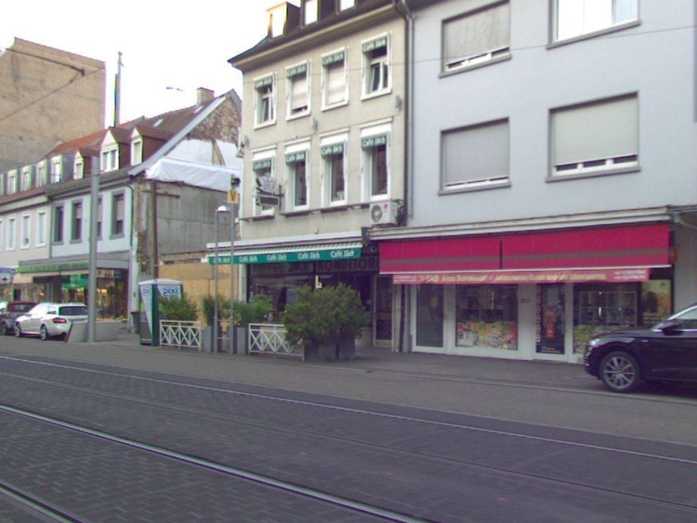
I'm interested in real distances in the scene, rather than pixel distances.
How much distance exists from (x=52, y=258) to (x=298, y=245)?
2293 cm

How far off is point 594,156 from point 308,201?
14587mm

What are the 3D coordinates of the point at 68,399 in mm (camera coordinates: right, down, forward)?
(-3994, 1926, 10196)

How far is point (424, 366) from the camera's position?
1740 cm

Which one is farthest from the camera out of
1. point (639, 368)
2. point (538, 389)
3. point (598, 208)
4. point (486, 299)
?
point (486, 299)

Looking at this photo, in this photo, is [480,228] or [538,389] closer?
[538,389]

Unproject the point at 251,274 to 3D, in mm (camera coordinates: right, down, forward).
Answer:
(-3655, 494, 26562)

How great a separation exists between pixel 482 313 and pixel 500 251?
279cm

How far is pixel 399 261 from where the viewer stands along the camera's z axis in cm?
1909

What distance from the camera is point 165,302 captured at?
24230 mm

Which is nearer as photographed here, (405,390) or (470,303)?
(405,390)

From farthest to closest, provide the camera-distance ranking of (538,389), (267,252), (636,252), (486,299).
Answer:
(267,252) → (486,299) → (636,252) → (538,389)

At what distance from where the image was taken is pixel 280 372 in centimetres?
1597

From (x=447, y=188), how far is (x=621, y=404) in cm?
1057

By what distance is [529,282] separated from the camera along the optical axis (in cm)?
1609

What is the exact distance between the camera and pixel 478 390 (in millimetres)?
12378

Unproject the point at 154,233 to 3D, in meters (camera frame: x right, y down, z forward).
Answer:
(-8.59, -1.19, 31.58)

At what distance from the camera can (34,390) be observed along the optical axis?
447 inches

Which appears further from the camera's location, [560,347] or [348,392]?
[560,347]

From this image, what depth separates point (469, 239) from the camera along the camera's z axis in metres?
17.4

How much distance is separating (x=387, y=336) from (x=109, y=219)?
1805 centimetres

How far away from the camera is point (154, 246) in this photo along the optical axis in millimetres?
31514

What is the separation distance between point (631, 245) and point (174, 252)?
2452 cm
